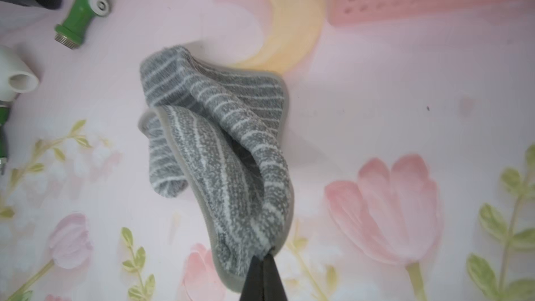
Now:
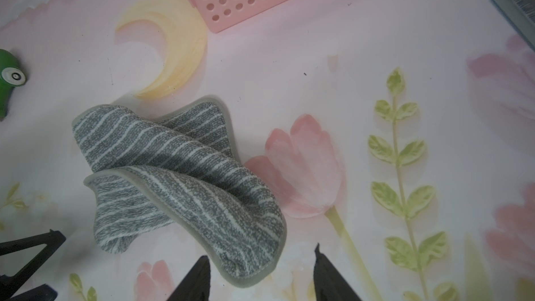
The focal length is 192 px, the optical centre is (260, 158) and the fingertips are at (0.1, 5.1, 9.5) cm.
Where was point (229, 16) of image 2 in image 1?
[362, 13]
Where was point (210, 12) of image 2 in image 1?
[347, 3]
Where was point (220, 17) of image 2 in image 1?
[352, 11]
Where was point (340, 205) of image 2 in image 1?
[425, 264]
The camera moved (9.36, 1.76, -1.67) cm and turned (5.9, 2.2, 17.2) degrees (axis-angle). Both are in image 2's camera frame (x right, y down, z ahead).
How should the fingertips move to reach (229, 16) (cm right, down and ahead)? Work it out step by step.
In image 1: (362, 13)
Lens distortion: small
With the camera's turn undone = (362, 13) rotated by (-5.9, -2.2, -17.2) degrees = (306, 24)
Disparity in x = 306 - 229 = 77 px
Pixels from centre = 306 - 260 = 46 px
Depth = (focal length * move right - pixels from centre * move ahead) / disparity = (192 * 9.36 - 46 * (-1.67)) / 77 = (1797.12 - (-76.82)) / 77 = 1873.94 / 77 = 24.3 cm
Right of the camera ~ -3.9 cm
Down from the camera ~ -16.7 cm
From the fingertips = (right, down, depth) - fingertips = (-3.9, -16.7, 24.3) - (0.1, 5.1, 9.5) = (-4.0, -21.8, 14.8) cm
Is that point where the fingertips would close? no
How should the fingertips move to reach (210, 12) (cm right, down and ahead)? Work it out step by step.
In image 1: (347, 3)
Lens distortion: small
With the camera's turn undone = (347, 3) rotated by (-5.9, -2.2, -17.2) degrees = (290, 19)
Disparity in x = 290 - 210 = 80 px
Pixels from centre = 290 - 260 = 30 px
Depth = (focal length * move right - pixels from centre * move ahead) / disparity = (192 * 9.36 - 30 * (-1.67)) / 80 = (1797.12 - (-50.1)) / 80 = 1847.22 / 80 = 23.1 cm
Right of the camera ~ -6.0 cm
Down from the camera ~ -16.4 cm
From the fingertips = (right, down, depth) - fingertips = (-6.0, -16.4, 23.1) - (0.1, 5.1, 9.5) = (-6.1, -21.5, 13.6) cm
Is that point where the fingertips would close? no
